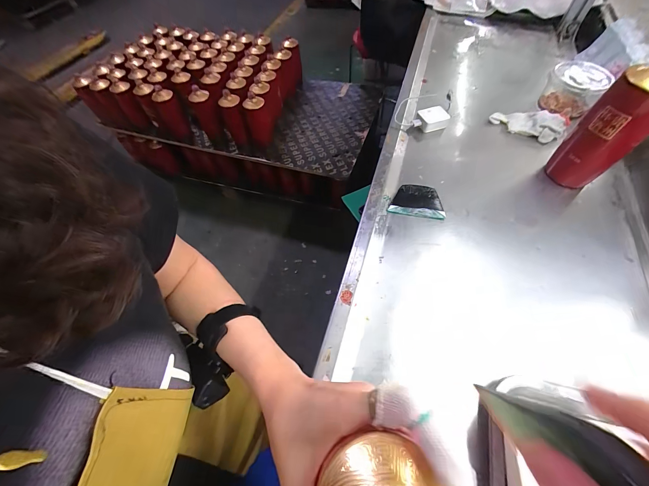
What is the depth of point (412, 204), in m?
0.461
